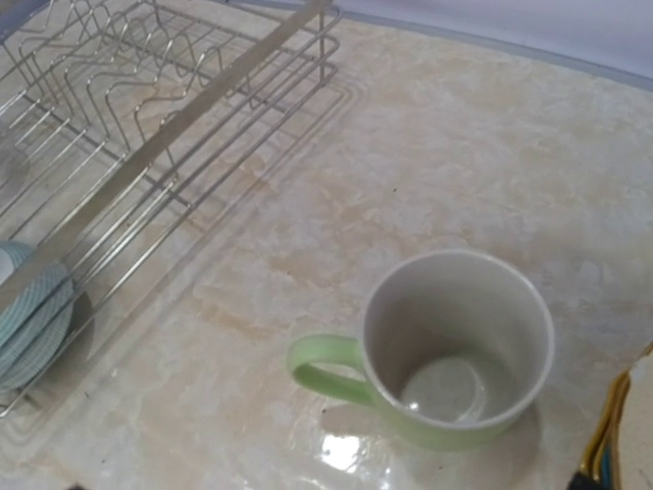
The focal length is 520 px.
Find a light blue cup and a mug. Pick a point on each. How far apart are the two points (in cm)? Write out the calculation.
Light blue cup: pixel (26, 351), depth ≈ 29.8 cm
Mug: pixel (450, 354), depth ≈ 29.9 cm
Gap in the image plane ≈ 26.2 cm
Depth gap = 29.9 − 29.8 = 0.1 cm
Straight-line distance = √(gap in the image plane² + depth gap²) = √(26.2² + 0.1²) = 26.2 cm
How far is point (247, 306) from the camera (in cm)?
34.2
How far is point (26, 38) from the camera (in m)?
0.587
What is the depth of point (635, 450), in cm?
21.4
